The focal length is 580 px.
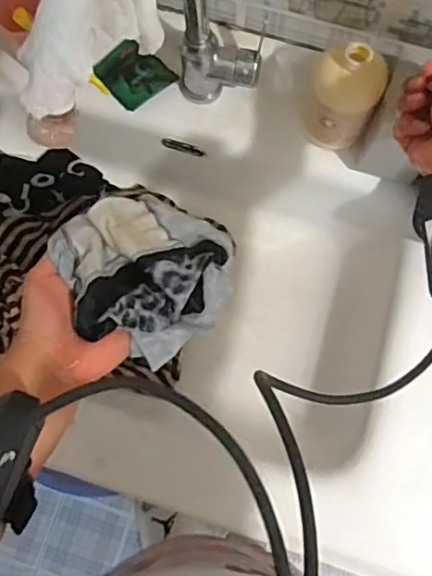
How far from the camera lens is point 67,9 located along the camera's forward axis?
1.128ft

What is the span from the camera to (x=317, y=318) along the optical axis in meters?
0.723

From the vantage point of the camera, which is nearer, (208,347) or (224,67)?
(224,67)

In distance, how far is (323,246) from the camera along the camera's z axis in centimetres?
72.9

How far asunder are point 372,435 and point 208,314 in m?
0.250

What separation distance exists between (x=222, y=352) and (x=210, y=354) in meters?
0.016

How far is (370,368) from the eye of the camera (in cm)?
62.2

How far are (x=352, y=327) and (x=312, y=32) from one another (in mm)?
326

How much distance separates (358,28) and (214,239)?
11.83 inches

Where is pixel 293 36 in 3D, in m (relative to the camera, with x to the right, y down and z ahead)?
(0.086, -0.278, 0.613)

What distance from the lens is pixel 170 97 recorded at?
0.651 meters

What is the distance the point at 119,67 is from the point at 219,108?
12.6cm

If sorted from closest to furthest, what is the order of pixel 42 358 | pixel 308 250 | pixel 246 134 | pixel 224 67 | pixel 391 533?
pixel 42 358 → pixel 391 533 → pixel 224 67 → pixel 246 134 → pixel 308 250

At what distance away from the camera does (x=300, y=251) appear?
0.740 metres

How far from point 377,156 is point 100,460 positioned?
0.411 m

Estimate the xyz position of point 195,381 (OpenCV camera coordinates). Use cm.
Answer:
(-2.5, 11.2, 75.0)

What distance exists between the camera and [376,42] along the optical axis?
0.586 m

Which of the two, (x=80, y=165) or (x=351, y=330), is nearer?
(x=351, y=330)

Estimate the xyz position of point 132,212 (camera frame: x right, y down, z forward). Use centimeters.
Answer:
(-6.4, -6.0, 44.6)

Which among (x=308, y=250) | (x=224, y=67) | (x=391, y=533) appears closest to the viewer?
(x=391, y=533)

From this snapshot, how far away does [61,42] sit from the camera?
356 millimetres

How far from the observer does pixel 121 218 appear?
0.437 m
